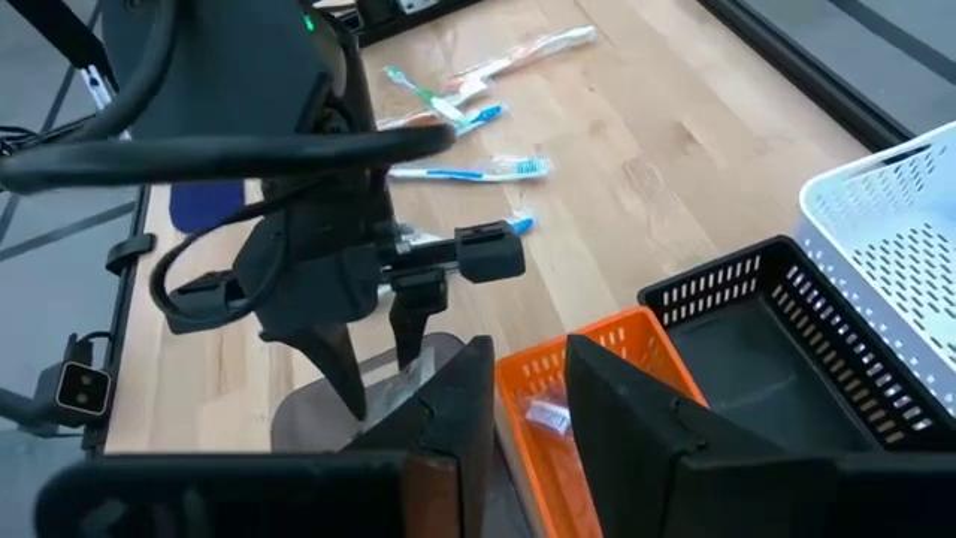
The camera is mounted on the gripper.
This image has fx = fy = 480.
By how much, and which way, is the white basket at (877, 206) off to the side of the gripper? 27.8 centimeters to the right.
Check whether the end effector's approach axis comes within 5 centimeters of the toothbrush at (505, 169). Yes.
Forward gap along the gripper's pointing direction between gripper tips and the orange bin at (629, 334)? About 19.6 centimeters.
Along the approach direction, how far must the gripper still advance to reach the toothbrush at (505, 169)? About 40.0 centimeters.
What's the depth to the white basket at (877, 206)? About 34.6 centimeters.
